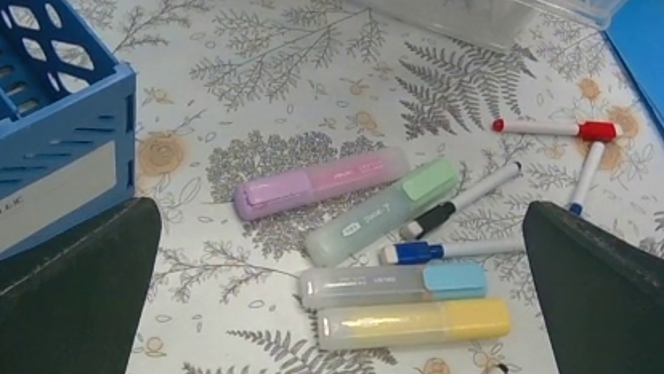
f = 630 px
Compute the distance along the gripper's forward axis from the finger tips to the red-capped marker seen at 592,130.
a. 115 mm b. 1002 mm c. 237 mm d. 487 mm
c

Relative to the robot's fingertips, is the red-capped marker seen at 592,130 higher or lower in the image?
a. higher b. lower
a

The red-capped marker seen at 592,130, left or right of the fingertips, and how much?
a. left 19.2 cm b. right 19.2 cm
b

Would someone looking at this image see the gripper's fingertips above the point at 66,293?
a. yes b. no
a

